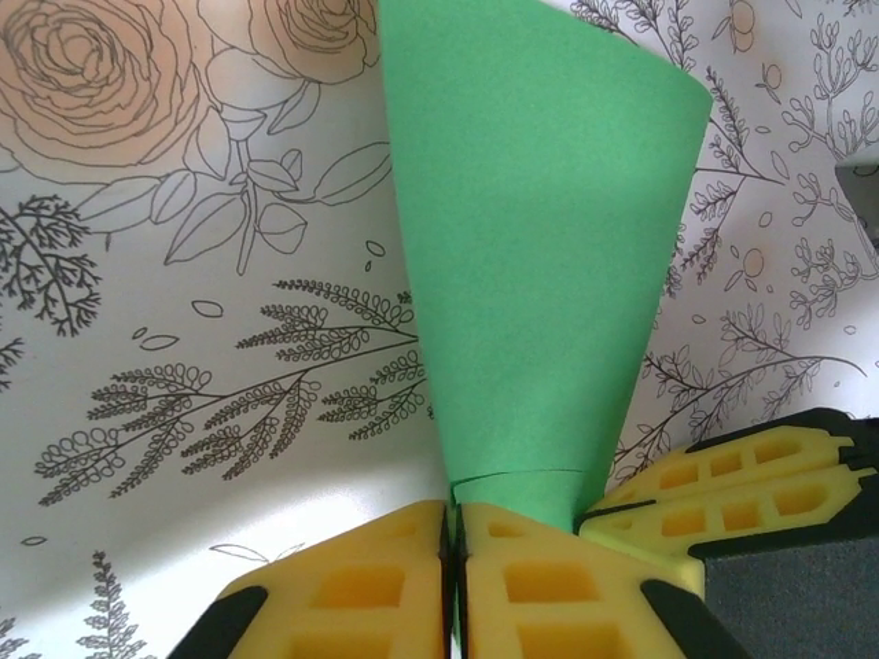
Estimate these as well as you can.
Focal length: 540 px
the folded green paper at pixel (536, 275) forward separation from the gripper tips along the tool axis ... 46 mm
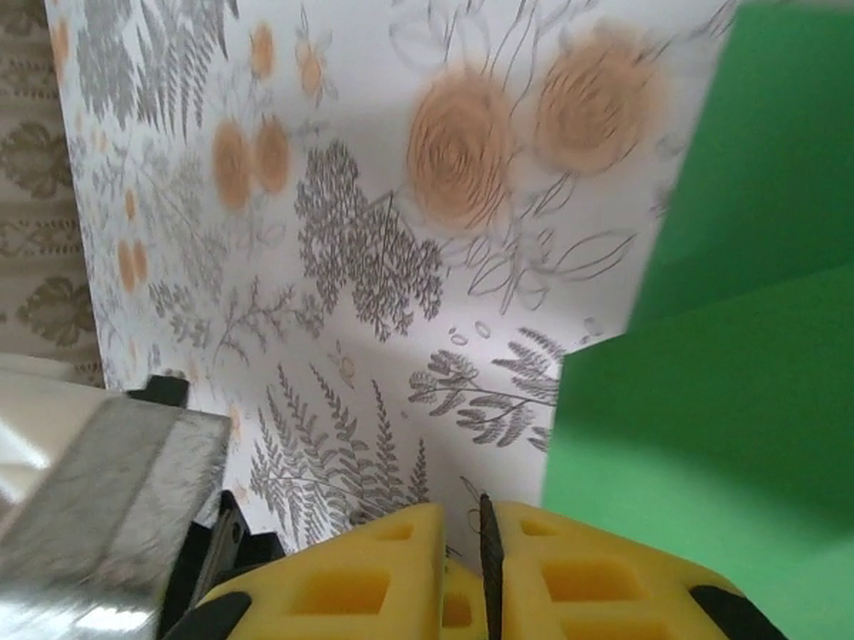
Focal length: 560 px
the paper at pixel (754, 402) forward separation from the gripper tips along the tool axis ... 14 mm
